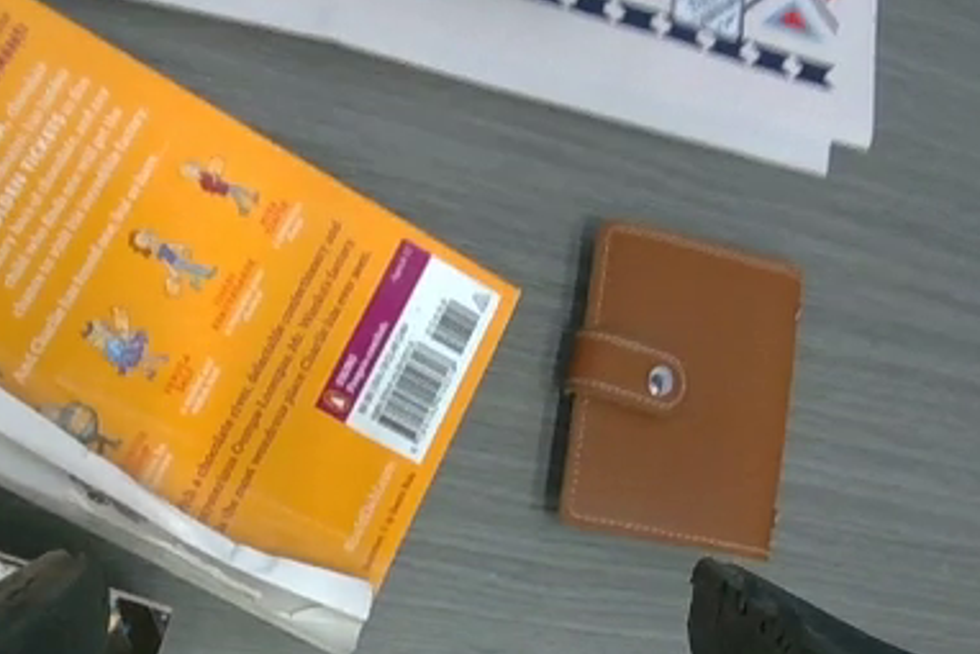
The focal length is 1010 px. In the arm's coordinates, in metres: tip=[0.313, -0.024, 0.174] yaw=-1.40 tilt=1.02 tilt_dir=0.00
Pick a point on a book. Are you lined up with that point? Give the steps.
Book: at (24, 252)
Spot straight below the gripper: (273, 573)
Error right in the picture ≈ -0.070 m
Error up in the picture ≈ 0.088 m
Picture right, in the arm's axes = (cos(yaw), sin(yaw)) = (cos(-1.40), sin(-1.40)) = (0.170, -0.985)
Picture up, in the arm's axes = (-sin(yaw), cos(yaw)) = (0.985, 0.170)
Move = error right × picture right + error up × picture up = -0.070 × (0.170, -0.985) + 0.088 × (0.985, 0.170) = (0.075, 0.084) m
Goal = tip + move = (0.313, -0.024) + (0.075, 0.084) = (0.388, 0.060) m
Length of the move = √(0.075² + 0.084²) = 0.113 m
Lined up (within 0.02 m)? 0.113 ≥ 0.02, so no
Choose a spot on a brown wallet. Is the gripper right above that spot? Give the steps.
Brown wallet: at (686, 342)
Spot straight below the gripper: (273, 573)
Error right in the picture ≈ 0.138 m
Error up in the picture ≈ 0.076 m
Picture right, in the arm's axes = (cos(yaw), sin(yaw)) = (cos(-1.40), sin(-1.40)) = (0.170, -0.985)
Picture up, in the arm's axes = (-sin(yaw), cos(yaw)) = (0.985, 0.170)
Move = error right × picture right + error up × picture up = 0.138 × (0.170, -0.985) + 0.076 × (0.985, 0.170) = (0.098, -0.123) m
Goal = tip + move = (0.313, -0.024) + (0.098, -0.123) = (0.411, -0.147) m
Length of the move = √(0.098² + (-0.123)²) = 0.157 m
Lined up (within 0.02 m)? 0.157 ≥ 0.02, so no
